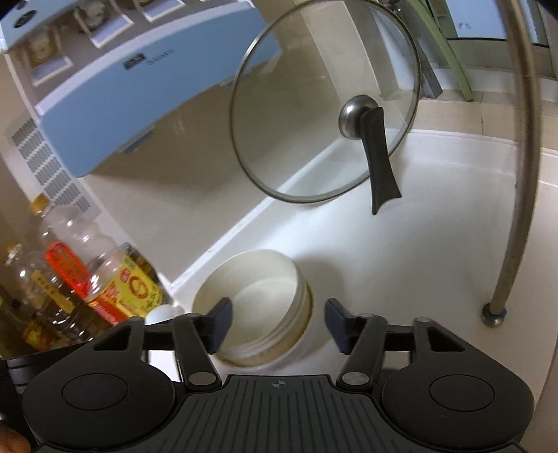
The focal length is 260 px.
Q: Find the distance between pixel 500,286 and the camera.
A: 163 mm.
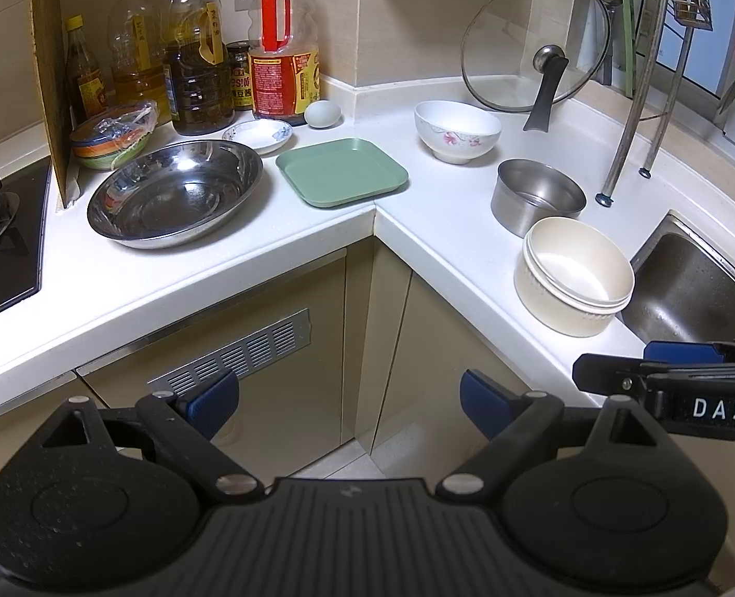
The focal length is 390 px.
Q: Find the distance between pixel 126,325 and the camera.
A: 311 mm.
